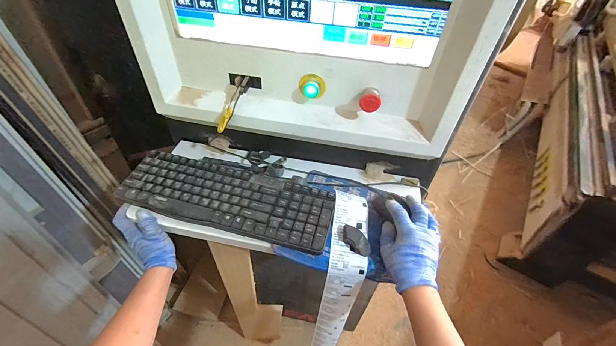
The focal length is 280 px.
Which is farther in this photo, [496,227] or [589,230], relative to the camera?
[496,227]

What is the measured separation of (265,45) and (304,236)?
327 millimetres

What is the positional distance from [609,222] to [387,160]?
1.44 metres

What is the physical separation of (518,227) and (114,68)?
2.38 m

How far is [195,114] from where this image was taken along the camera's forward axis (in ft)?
1.84

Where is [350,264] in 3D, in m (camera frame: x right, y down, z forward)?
(0.070, 0.154, 0.475)

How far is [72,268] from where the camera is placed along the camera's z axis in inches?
30.58

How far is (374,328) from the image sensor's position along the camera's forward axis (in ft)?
4.73

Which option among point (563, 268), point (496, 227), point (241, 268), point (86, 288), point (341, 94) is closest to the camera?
point (341, 94)

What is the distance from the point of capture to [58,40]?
128.3cm

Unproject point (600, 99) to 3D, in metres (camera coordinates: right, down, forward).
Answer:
(1.695, -0.428, 1.667)

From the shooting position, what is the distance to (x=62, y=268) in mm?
757

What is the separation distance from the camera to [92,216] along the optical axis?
1167 millimetres

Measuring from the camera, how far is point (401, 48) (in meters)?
0.43

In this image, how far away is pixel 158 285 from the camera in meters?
0.47

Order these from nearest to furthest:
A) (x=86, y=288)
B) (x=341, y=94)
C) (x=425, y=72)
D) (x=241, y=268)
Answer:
(x=425, y=72)
(x=341, y=94)
(x=241, y=268)
(x=86, y=288)

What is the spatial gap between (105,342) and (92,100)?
1344 millimetres

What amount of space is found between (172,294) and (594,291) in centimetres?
212.0

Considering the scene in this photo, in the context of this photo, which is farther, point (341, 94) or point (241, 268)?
point (241, 268)

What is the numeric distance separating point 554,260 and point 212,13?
1.96 m

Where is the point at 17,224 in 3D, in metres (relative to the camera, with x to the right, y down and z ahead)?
(-0.692, 0.123, 0.665)

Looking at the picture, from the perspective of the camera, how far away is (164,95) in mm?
544

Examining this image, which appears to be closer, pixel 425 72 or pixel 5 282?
pixel 425 72
